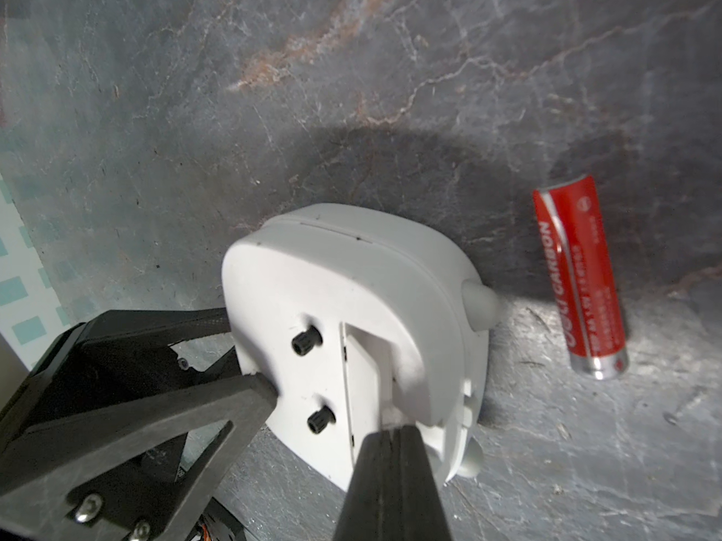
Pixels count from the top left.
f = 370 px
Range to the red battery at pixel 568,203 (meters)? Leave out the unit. 0.083
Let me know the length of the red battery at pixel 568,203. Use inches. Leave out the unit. 1.9
